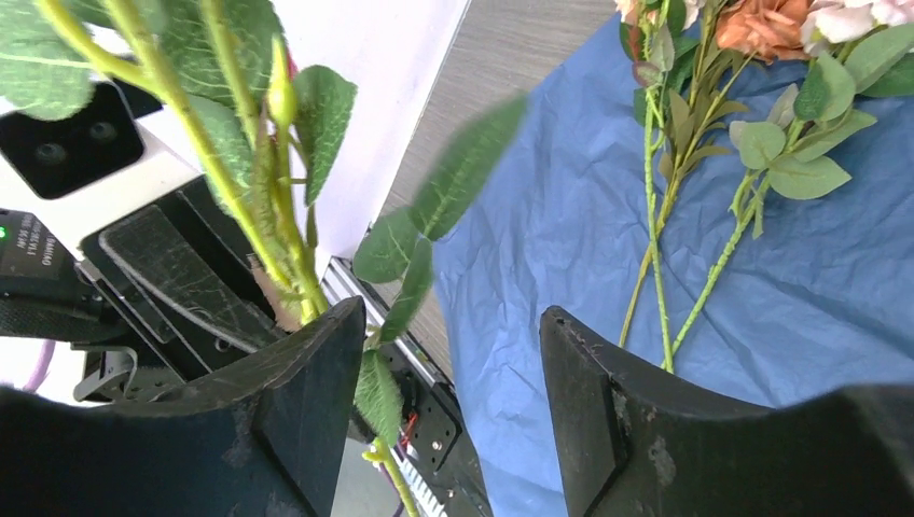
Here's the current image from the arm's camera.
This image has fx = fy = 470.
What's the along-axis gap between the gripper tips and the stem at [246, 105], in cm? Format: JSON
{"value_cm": 1.8}
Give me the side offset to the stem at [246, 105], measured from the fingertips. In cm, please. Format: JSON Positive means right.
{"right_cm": -4.8}
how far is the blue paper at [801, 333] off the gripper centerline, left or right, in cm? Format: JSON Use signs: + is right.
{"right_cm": 23.4}
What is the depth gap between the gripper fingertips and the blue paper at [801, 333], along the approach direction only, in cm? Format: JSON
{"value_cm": 7.8}
